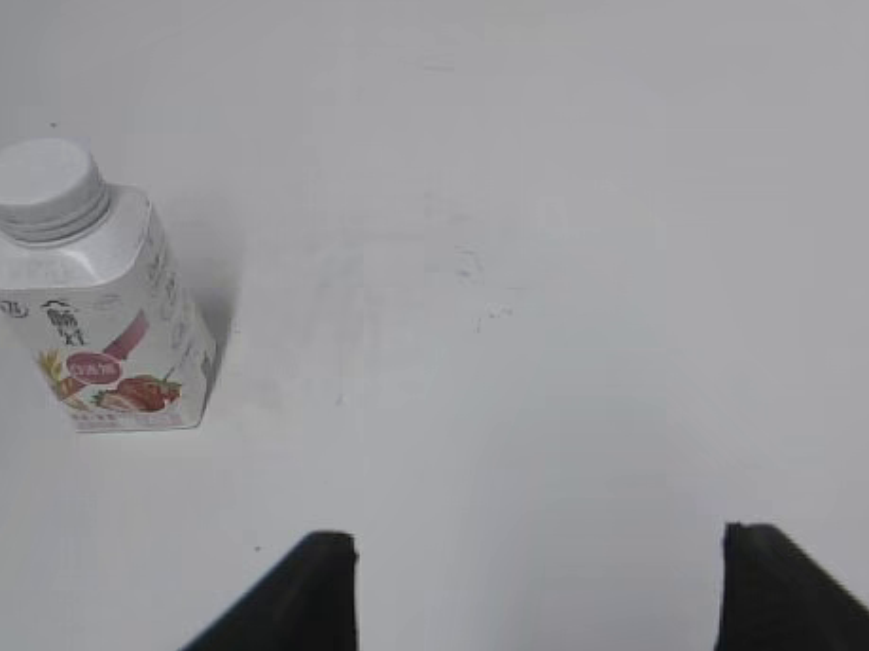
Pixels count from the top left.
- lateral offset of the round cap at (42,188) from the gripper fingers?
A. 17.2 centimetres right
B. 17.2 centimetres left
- B
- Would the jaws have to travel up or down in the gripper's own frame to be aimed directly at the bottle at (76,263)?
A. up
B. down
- B
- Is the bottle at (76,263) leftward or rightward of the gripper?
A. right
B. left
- B
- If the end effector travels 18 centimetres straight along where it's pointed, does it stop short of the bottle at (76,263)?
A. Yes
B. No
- A
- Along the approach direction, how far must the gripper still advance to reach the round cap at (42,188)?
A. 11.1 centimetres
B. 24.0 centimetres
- B
